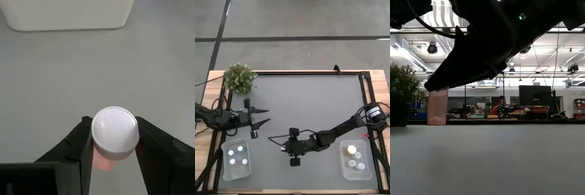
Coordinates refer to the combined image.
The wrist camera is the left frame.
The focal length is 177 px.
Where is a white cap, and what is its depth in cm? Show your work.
Position in the image: (115, 132)
Endpoints: (111, 107), (120, 160)
Apparent size = √((120 − 111)² + (160 − 107)²) = 54 px
Physical size ≈ 2.8 cm
Distance = focal length × physical size ÷ apparent size = 177 × 2.8 ÷ 54 = 9.2 cm
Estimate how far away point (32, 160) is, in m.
0.156
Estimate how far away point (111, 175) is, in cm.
15.6
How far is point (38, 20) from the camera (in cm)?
23.4
